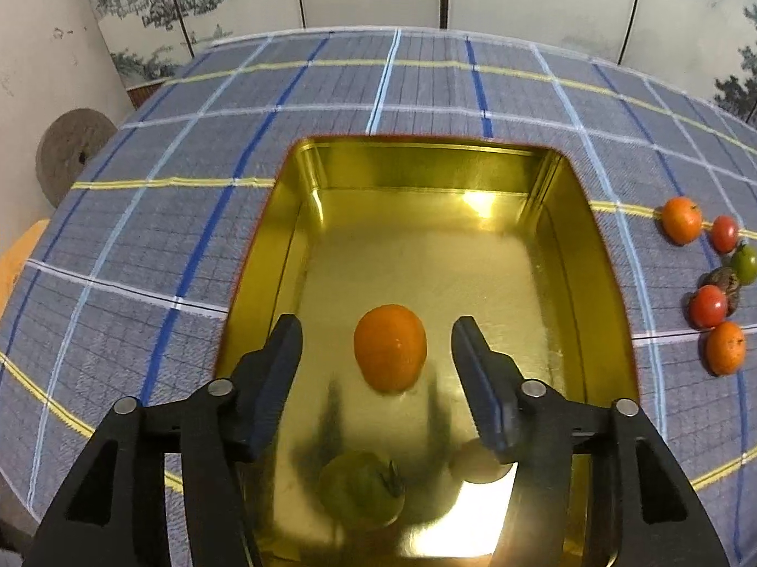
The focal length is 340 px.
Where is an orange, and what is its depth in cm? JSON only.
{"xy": [390, 347], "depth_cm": 13.9}
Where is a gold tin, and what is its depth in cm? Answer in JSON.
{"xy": [612, 302], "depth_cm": 12.8}
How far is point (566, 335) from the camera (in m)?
0.162
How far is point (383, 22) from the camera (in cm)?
78.0
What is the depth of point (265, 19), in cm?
91.5
